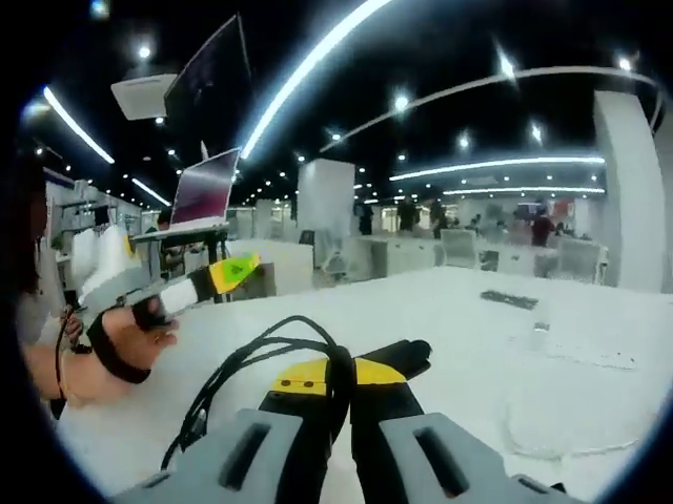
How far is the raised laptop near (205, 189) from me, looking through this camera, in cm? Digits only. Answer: 58.6
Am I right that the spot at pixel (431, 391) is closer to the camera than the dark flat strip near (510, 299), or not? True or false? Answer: True
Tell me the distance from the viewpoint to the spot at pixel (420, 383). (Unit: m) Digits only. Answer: 0.199
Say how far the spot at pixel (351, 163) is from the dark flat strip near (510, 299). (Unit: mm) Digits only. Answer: 4984
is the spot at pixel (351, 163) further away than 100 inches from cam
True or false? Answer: True
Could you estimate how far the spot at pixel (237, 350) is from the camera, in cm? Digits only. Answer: 25.8
